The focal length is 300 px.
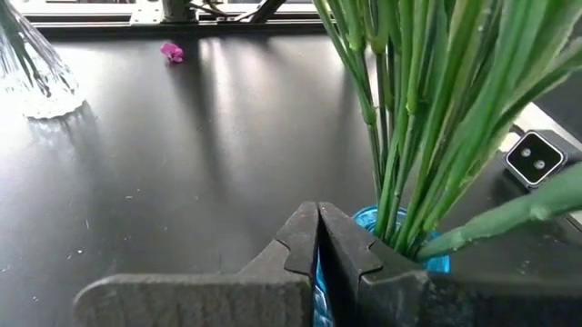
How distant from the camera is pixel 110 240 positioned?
9.35 inches

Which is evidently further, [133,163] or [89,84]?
[89,84]

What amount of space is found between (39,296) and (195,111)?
0.783ft

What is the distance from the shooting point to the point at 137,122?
0.348 meters

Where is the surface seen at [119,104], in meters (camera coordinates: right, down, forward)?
(-0.221, -0.079, 0.373)

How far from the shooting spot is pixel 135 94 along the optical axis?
390 millimetres

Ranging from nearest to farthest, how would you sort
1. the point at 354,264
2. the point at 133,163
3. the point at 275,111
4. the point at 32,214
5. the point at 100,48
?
the point at 354,264 < the point at 32,214 < the point at 133,163 < the point at 275,111 < the point at 100,48

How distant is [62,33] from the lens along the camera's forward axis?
502 millimetres

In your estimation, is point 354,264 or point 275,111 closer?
point 354,264

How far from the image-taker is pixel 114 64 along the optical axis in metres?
0.443

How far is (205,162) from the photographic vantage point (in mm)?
309

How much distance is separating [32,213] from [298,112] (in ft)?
0.955

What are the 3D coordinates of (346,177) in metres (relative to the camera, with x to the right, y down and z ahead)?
(0.057, 0.012, 0.310)

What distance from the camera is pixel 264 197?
11.10 inches

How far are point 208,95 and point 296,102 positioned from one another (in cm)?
11.9

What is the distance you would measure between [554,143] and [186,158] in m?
0.370

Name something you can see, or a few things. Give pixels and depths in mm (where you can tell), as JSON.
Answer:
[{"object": "loose purple bloom", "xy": [171, 53], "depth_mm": 449}, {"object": "blue vase", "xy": [437, 263]}]

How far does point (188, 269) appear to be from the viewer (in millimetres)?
225
